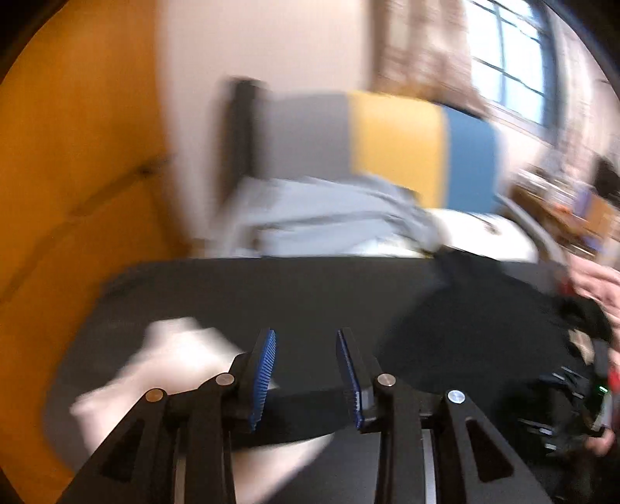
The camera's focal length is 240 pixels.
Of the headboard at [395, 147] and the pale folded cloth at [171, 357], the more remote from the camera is the headboard.
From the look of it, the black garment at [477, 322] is 346 mm from the camera.
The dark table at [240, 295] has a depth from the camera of 436 mm.
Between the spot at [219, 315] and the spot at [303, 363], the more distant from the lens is the spot at [219, 315].
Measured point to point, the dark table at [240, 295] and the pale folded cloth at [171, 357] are 176 mm apart.
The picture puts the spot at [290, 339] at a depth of 361 mm.
